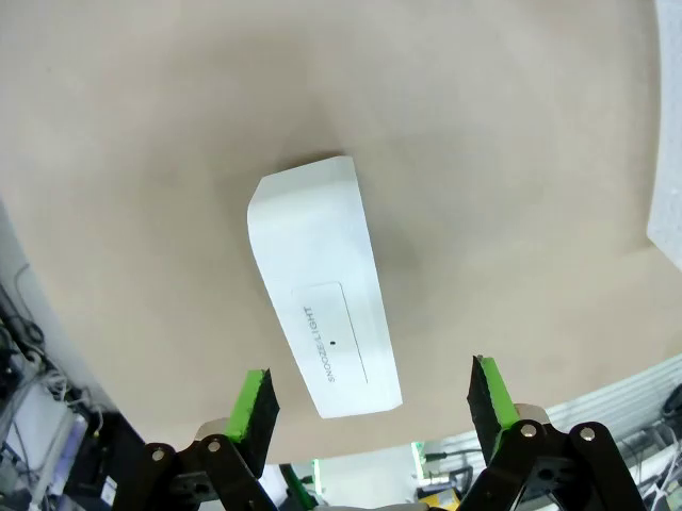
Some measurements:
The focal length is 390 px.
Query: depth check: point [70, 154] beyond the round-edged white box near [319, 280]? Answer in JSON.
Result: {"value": true}
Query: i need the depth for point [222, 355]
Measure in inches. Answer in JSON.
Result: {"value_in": 10.7}
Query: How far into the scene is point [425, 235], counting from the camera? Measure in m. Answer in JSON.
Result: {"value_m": 0.235}
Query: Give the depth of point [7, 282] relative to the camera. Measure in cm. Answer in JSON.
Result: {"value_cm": 118.7}
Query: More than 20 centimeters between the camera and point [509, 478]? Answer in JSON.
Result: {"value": false}
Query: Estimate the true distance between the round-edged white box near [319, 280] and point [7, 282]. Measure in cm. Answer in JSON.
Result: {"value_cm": 174.0}
